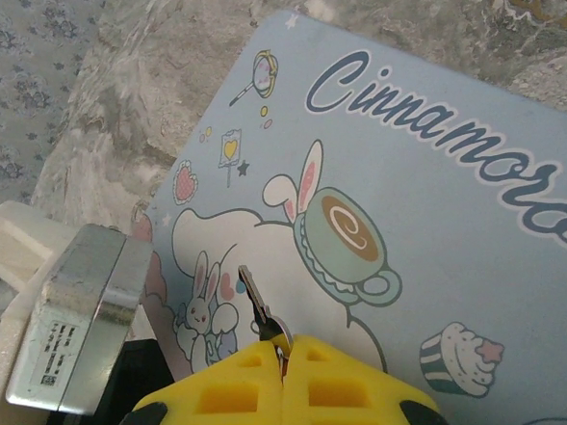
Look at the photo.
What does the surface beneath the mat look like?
Grey-beige and marbled.
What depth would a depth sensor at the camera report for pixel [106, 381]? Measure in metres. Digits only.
0.096
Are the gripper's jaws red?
No, they're yellow.
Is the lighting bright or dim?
Fairly dim.
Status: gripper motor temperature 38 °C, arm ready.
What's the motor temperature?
38 °C
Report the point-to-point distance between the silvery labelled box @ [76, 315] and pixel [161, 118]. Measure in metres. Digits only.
0.277
